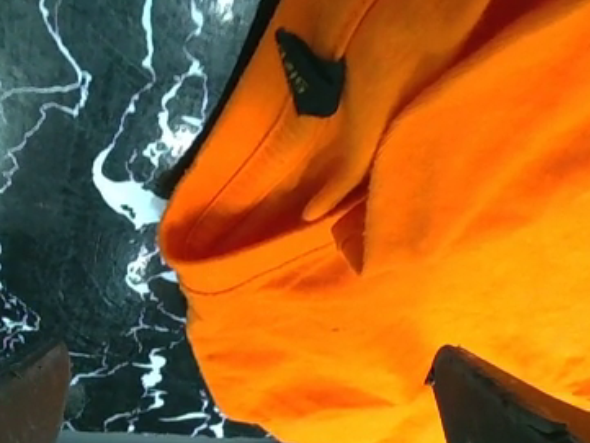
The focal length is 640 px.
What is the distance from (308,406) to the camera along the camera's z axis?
27.3cm

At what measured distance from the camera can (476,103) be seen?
0.472 feet

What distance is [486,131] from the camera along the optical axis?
15.1 centimetres

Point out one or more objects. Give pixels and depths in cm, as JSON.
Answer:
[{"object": "orange cloth", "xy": [502, 182], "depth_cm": 16.7}]

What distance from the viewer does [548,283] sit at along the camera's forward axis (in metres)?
0.230

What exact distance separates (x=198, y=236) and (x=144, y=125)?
3.8cm

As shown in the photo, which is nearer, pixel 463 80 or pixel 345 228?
pixel 463 80

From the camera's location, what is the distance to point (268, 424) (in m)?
0.283

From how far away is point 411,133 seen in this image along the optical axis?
5.77 inches

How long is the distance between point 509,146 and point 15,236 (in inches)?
5.48

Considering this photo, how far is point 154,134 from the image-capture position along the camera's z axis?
0.162 metres

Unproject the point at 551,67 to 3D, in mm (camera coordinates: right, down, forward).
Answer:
(54, -32, 140)

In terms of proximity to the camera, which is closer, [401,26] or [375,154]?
[401,26]

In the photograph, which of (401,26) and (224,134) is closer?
(401,26)

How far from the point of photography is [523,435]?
0.330ft

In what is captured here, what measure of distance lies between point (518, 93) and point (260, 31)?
2.29 inches

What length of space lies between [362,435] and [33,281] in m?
0.184

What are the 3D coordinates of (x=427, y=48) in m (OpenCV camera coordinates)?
(0.026, -0.034, 0.131)
